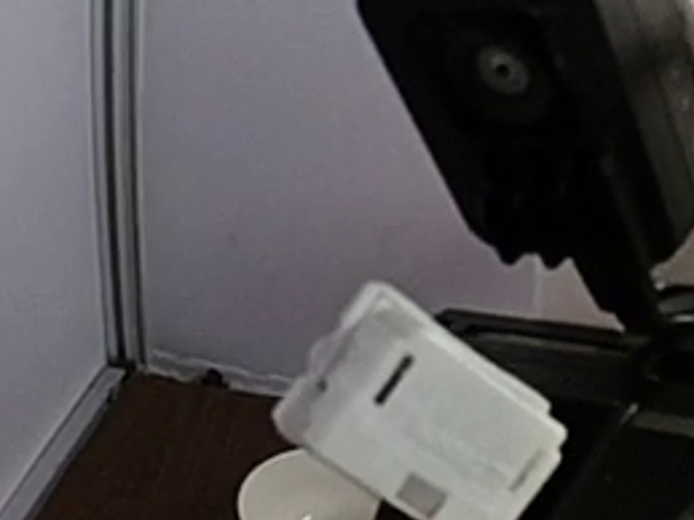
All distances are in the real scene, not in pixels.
How far is the spot at (443, 36) to the spot at (20, 462)?
It comes to 64.7 centimetres.
How far is the spot at (357, 65) to the spot at (673, 178)?
It comes to 62.0 centimetres.
How far is the spot at (54, 156) to the spot at (489, 510)?
It comes to 65.1 centimetres.
How far from the camera would you say the spot at (20, 462) is?
The camera is 66.9 centimetres from the spot at (20, 462).
